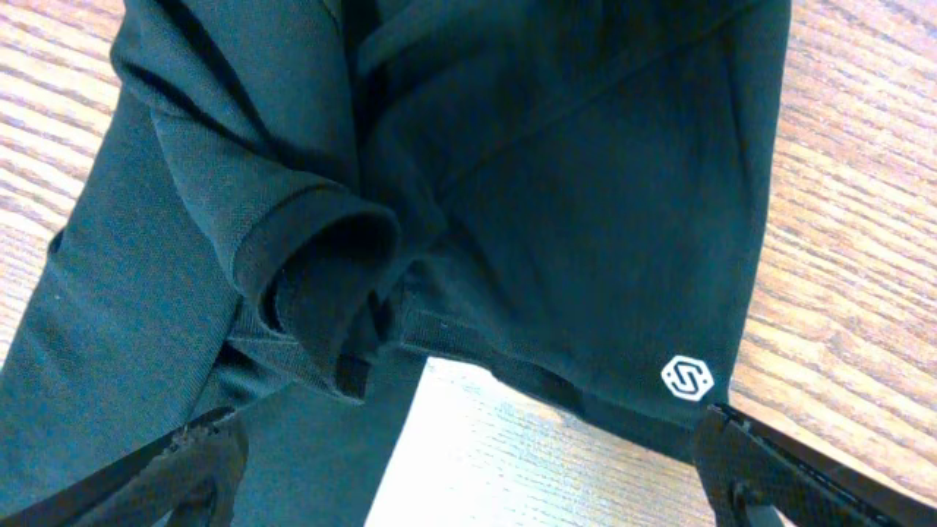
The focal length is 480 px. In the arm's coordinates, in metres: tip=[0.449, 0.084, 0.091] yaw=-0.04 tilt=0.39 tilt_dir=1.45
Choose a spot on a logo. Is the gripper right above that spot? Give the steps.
Logo: pixel (684, 374)
Where the gripper would land: (461, 338)
Gap right in the image: about 0.089 m
Gap up in the image: about -0.014 m
Image right, in the arm's axes = (cos(yaw), sin(yaw)) = (cos(-0.04), sin(-0.04)) = (0.999, -0.040)
Image up, in the arm's axes = (-sin(yaw), cos(yaw)) = (0.040, 0.999)
Move = gap right * image right + gap up * image up = 0.089 * (0.999, -0.040) + (-0.014) * (0.040, 0.999) = (0.088, -0.018) m
Goal = tip + move = (0.449, 0.084) + (0.088, -0.018) = (0.537, 0.066) m
Length of the move = sqrt(0.088^2 + (-0.018)^2) = 0.090 m
Lined up (within 0.02 m)? 0.090 >= 0.02, so no
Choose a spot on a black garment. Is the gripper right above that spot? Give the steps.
Black garment: pixel (454, 180)
Where the gripper would land: (461, 338)
Gap right in the image: about -0.003 m
Gap up in the image: about 0.060 m
Image right, in the arm's axes = (cos(yaw), sin(yaw)) = (cos(-0.04), sin(-0.04)) = (0.999, -0.040)
Image up, in the arm's axes = (-sin(yaw), cos(yaw)) = (0.040, 0.999)
Move = gap right * image right + gap up * image up = -0.003 * (0.999, -0.040) + 0.060 * (0.040, 0.999) = (-0.001, 0.060) m
Goal = tip + move = (0.449, 0.084) + (-0.001, 0.060) = (0.448, 0.144) m
Length of the move = sqrt((-0.001)^2 + 0.060^2) = 0.060 m
Lined up (within 0.02 m)? 0.060 >= 0.02, so no
